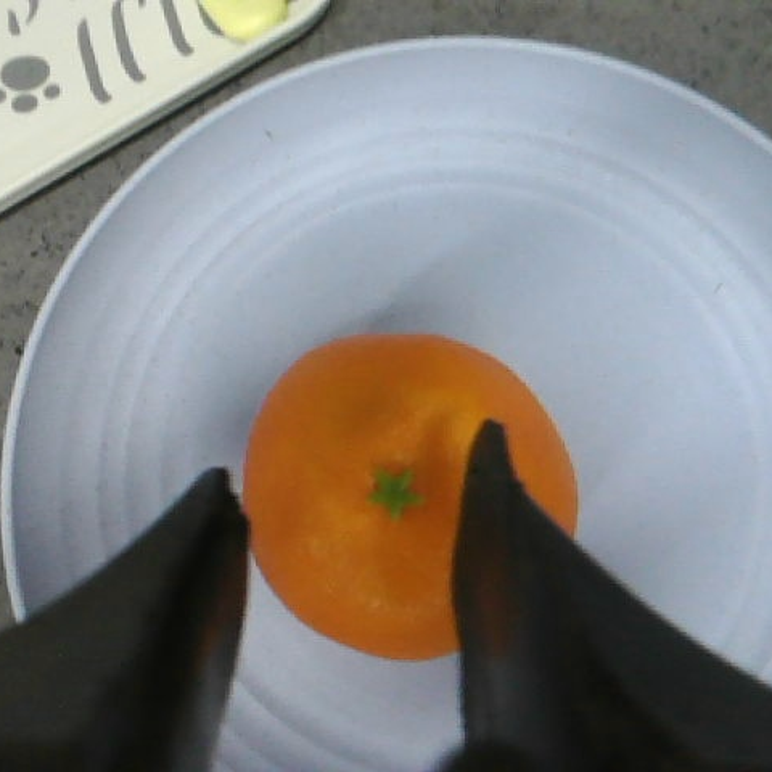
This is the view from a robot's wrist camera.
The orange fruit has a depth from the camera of 0.157 meters.
